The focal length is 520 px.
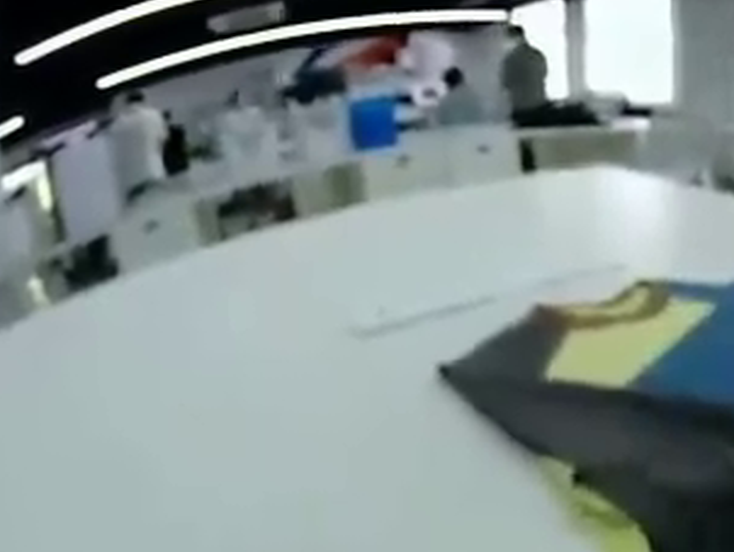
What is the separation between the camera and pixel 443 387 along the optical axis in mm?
346

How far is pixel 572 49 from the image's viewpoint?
5.670 metres

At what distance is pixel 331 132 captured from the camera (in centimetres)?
244.6

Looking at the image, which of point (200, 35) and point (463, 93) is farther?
point (200, 35)

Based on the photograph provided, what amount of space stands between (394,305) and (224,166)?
1938 millimetres

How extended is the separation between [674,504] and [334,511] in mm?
174

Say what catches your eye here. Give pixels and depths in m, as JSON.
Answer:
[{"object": "big round white table", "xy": [224, 451], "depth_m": 0.331}]

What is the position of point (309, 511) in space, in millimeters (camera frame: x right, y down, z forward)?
(-36, 122, 257)

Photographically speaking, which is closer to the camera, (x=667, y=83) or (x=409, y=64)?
(x=667, y=83)

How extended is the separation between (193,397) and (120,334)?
0.943 feet

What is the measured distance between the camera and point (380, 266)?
2.096ft

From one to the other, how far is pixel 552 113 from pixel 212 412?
279.0 centimetres

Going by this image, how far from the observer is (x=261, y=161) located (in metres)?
2.296

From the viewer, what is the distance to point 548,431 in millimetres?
263

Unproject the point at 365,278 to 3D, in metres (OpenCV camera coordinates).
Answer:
(-0.001, 0.003, 0.603)

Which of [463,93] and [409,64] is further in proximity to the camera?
[409,64]

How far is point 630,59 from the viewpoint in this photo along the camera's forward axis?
4897 mm

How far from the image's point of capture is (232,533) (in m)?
0.253
